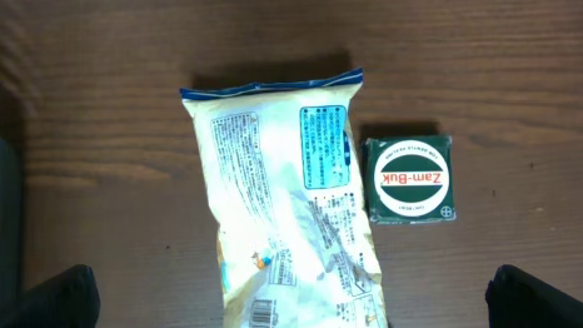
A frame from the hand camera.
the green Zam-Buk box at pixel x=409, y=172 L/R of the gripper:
Right.
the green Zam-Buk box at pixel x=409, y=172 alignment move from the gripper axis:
8.8 cm to the right and 7.6 cm down.
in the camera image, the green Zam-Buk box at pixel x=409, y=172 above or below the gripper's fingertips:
Above.
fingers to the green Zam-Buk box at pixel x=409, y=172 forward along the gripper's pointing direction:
18.9 cm.
